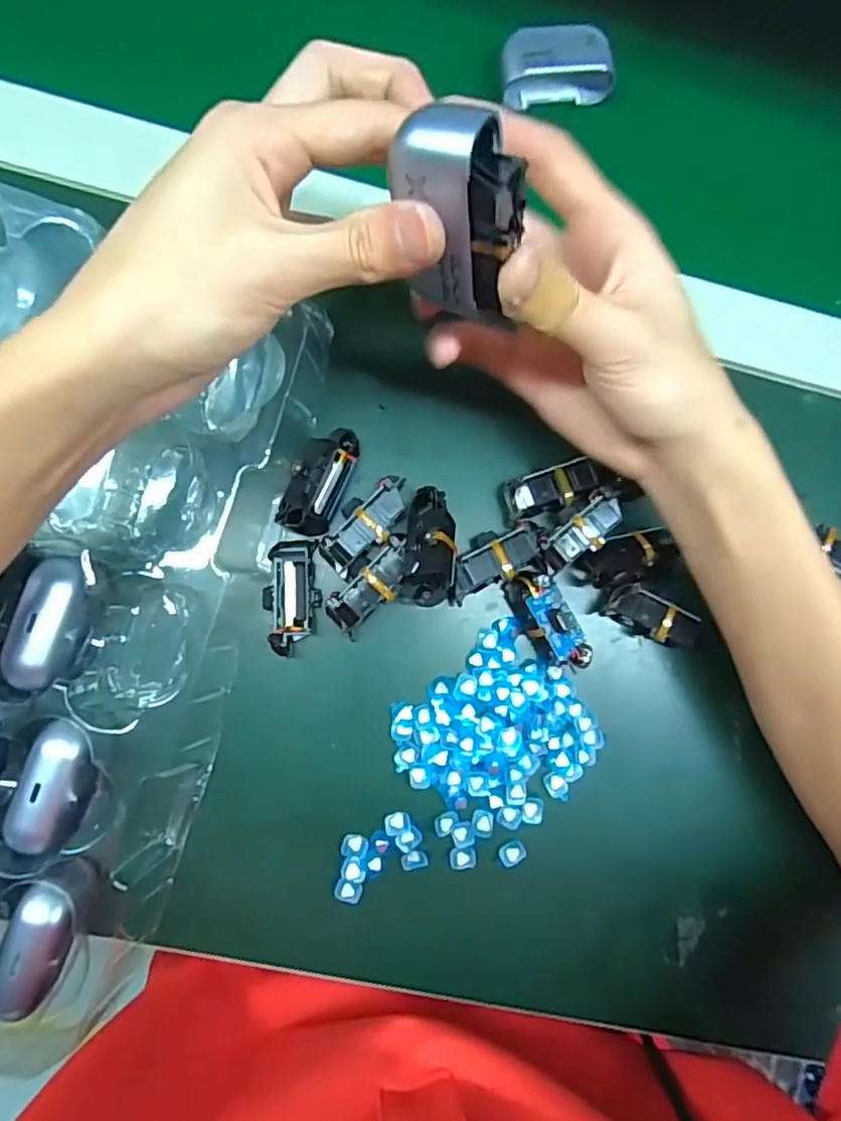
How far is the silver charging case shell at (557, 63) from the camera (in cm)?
32.8
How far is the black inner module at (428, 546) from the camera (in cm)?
29.2
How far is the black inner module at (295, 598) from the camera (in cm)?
29.9
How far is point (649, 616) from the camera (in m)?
0.305
